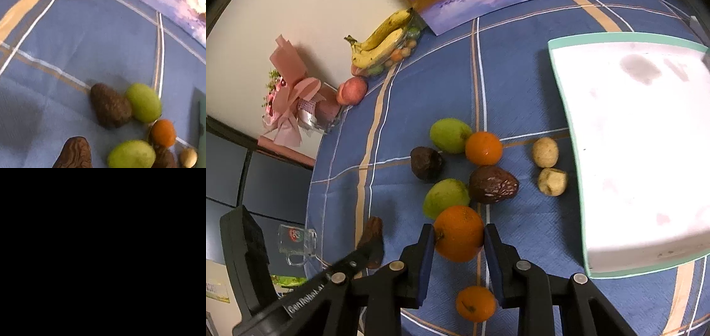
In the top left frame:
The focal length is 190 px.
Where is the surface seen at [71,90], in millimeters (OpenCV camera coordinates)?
(-35, 7, 215)

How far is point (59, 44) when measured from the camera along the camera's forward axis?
0.792ft

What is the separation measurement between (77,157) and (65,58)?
0.471 ft

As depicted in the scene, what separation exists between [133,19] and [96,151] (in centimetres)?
25.7

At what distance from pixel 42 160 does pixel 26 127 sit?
3.6cm

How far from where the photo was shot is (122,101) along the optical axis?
20.6 cm

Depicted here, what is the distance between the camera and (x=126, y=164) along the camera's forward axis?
17.1cm

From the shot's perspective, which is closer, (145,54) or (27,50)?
(27,50)

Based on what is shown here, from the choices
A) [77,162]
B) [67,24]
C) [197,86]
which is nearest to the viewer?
[77,162]

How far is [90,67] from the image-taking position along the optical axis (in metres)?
0.24

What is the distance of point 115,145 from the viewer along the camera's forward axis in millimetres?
206

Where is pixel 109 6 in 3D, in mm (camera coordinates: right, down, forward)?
(18, -145, 338)

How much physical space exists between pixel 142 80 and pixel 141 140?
0.287 ft

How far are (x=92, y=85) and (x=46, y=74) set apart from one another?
5.5 cm

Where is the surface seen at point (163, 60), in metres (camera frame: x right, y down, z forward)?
(0.105, -0.043, 0.322)

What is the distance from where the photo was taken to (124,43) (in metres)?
0.30

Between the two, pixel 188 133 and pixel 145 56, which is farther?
pixel 145 56

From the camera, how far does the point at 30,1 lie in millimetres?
264

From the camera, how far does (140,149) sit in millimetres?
180

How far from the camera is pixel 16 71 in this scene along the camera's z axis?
197 mm

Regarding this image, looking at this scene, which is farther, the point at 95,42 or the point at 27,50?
the point at 95,42

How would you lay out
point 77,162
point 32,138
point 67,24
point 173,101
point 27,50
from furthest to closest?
point 173,101
point 67,24
point 27,50
point 32,138
point 77,162

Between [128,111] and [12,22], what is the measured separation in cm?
18.4
